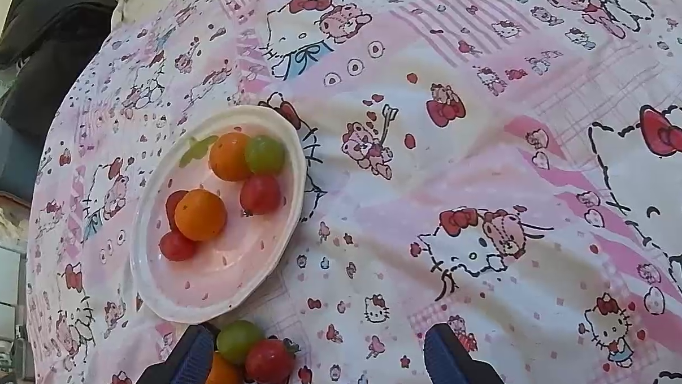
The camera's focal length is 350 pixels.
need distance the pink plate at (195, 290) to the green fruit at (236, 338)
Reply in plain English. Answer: Somewhere around 7.8 cm.
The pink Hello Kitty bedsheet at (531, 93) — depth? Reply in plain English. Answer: About 17.5 cm.
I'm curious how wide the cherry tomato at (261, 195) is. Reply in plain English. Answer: Best guess: 3.3 cm.
